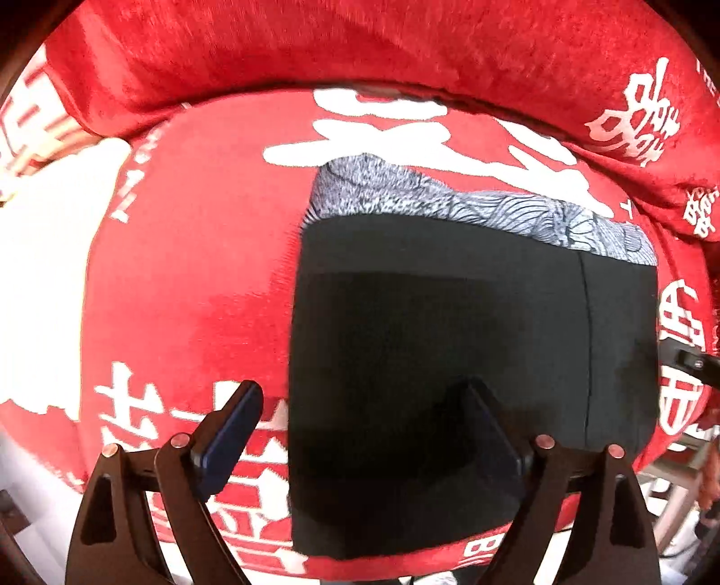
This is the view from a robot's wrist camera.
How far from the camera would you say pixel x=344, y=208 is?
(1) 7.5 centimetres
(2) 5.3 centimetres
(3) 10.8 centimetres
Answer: (3)
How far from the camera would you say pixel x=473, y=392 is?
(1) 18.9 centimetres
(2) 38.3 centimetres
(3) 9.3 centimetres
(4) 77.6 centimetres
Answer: (3)
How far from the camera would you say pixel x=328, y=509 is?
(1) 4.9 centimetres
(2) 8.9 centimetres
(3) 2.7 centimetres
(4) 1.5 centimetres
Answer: (2)
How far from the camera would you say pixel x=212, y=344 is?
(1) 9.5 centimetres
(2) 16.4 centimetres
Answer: (2)
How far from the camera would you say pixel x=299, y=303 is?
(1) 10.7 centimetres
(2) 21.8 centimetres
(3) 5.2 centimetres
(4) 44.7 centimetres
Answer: (1)
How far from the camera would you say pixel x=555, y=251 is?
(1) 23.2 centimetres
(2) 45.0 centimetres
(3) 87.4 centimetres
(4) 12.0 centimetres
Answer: (4)
